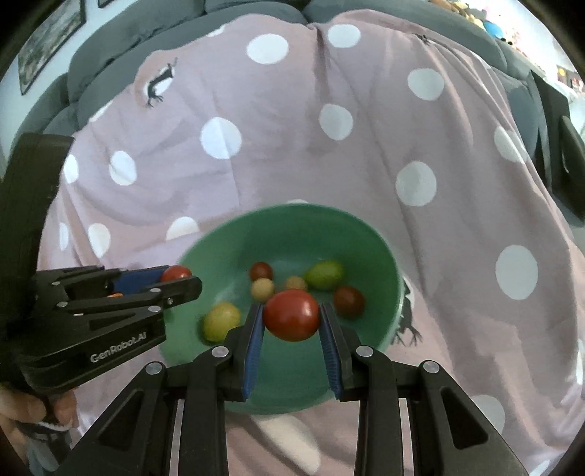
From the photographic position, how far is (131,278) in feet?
0.461

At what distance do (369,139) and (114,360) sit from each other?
0.399 m

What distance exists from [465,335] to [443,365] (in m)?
0.044

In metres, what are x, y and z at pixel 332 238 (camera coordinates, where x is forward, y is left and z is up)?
(0.234, -0.043, 0.013)

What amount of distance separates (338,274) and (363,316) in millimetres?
51

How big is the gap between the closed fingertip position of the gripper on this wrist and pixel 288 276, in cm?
13.2

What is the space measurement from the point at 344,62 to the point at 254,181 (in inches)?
10.91

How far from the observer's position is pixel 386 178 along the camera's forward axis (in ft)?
1.025

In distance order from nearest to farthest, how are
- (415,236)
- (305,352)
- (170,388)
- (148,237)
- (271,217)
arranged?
(170,388)
(305,352)
(271,217)
(415,236)
(148,237)

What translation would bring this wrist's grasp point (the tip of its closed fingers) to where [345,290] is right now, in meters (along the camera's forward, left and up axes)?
(0.079, -0.051, -0.002)

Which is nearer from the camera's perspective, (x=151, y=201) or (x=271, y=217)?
(x=271, y=217)

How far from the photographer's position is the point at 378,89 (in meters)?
0.286

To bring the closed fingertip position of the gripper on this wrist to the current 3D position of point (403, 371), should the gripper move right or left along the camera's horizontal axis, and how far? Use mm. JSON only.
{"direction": "right", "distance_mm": 41}

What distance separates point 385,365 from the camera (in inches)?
2.70

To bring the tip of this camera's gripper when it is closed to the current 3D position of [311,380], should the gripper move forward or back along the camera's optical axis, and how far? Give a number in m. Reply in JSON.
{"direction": "forward", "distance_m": 0.046}

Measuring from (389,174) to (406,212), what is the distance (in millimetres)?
67

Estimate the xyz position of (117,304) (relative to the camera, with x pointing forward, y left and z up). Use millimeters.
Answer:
(87, 88, -27)

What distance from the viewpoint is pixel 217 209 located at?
14.72 inches

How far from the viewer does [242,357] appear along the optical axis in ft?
0.260

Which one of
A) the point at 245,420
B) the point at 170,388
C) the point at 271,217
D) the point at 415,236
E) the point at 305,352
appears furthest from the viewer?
the point at 415,236

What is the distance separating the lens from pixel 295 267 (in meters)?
0.264

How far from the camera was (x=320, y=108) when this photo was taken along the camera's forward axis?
12.65 inches

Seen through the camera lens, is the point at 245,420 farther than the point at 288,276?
No

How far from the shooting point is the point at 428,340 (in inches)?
7.30

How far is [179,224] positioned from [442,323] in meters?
0.435

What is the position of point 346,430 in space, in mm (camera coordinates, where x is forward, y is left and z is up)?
(136, -44, -145)

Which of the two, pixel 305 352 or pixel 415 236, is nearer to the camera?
pixel 305 352
